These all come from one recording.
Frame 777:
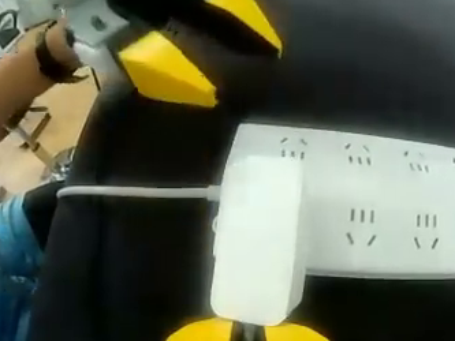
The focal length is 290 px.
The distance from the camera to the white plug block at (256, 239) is 11 cm.
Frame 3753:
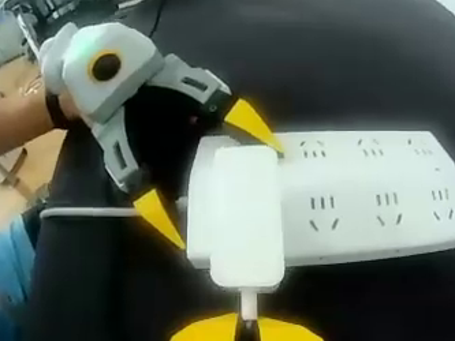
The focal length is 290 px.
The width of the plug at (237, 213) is 3 cm.
